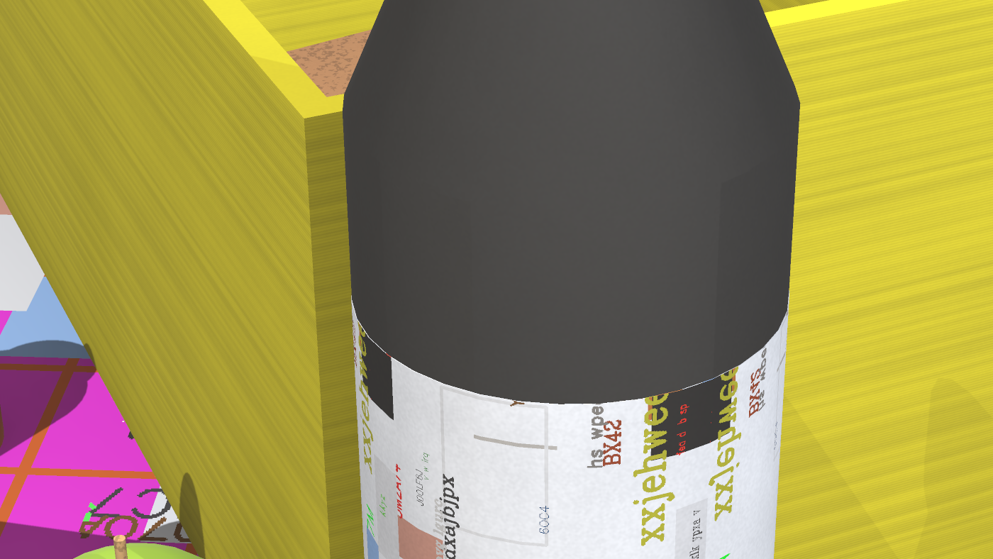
Say the depth of the spot at (736, 463).
Answer:
By my estimate, the spot at (736, 463) is 38.4 cm from the camera.
The spot at (469, 203) is how far from the camera?
Answer:
From the viewpoint of this photo, the spot at (469, 203) is 35.1 cm away.
What's the distance from my viewpoint to the spot at (909, 300)?
Answer:
From the viewpoint of this photo, the spot at (909, 300) is 49.3 cm away.
